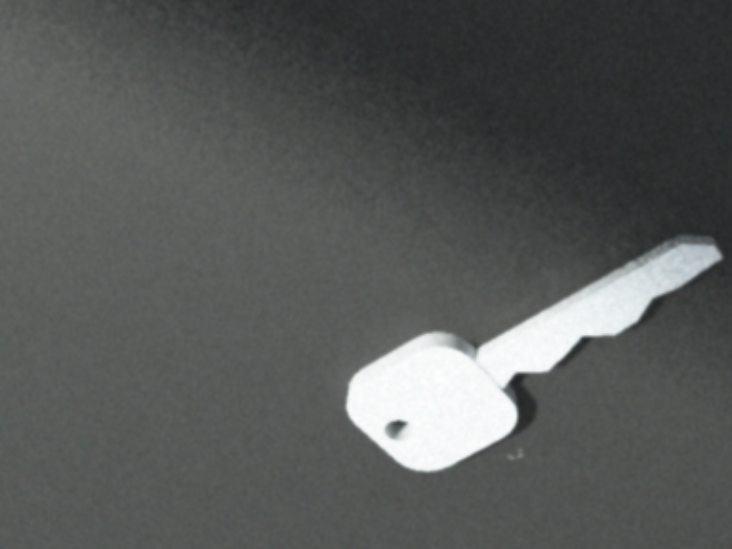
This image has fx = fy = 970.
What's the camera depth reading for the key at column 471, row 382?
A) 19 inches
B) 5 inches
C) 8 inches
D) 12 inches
B)
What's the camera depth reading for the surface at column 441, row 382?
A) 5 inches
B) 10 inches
A)
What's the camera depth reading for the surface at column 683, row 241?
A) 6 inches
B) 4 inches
B)
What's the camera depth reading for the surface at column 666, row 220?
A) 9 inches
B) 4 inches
B)
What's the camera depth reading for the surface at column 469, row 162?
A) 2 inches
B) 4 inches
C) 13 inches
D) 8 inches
B)
